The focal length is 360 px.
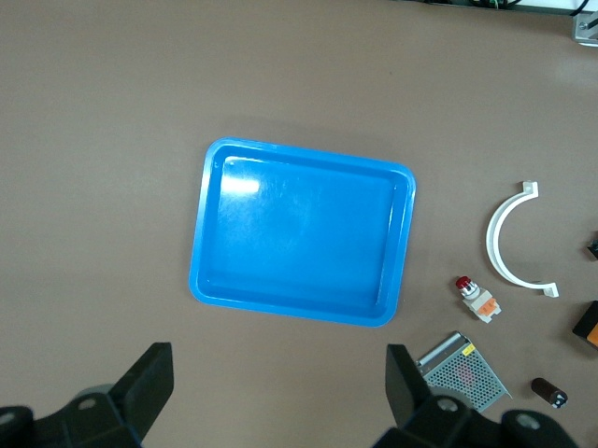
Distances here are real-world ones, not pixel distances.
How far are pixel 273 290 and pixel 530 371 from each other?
0.47 meters

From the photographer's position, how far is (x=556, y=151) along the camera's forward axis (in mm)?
609

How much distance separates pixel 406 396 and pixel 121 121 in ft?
1.99

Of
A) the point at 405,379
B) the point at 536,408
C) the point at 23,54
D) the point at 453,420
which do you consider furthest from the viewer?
the point at 536,408

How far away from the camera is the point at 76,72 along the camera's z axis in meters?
0.57

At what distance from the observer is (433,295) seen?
2.017 feet

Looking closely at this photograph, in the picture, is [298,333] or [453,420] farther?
[298,333]

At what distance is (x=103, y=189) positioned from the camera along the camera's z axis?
0.58 metres

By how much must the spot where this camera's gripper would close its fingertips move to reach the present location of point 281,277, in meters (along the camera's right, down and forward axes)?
(-0.023, 0.020, 0.437)

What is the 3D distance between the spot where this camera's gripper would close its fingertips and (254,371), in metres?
0.49

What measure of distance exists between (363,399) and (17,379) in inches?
22.71

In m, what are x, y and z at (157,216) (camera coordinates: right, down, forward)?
(-0.235, -0.019, 0.588)

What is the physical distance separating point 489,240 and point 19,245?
30.31 inches

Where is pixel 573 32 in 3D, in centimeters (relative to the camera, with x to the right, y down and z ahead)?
(44.7, -32.3, 59.4)

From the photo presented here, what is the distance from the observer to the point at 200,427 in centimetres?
61.1

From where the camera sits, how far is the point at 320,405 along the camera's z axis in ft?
2.03

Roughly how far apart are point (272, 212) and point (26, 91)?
432mm

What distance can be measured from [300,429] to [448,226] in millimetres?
431

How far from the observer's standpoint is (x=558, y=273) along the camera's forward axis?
62.1 cm

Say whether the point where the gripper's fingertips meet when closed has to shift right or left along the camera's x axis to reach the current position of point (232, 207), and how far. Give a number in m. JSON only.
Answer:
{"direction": "left", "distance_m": 0.103}

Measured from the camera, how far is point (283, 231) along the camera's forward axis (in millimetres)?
597

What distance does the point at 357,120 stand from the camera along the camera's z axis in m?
0.59

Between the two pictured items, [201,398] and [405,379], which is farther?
[201,398]

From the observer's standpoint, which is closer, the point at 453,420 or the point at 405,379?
the point at 453,420

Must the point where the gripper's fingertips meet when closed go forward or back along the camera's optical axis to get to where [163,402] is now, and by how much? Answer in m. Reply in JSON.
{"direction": "back", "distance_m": 0.020}

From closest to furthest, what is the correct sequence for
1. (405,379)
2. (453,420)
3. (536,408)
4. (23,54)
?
(453,420) < (405,379) < (23,54) < (536,408)

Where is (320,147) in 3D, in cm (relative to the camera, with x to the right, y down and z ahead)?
(3.1, -13.1, 59.3)
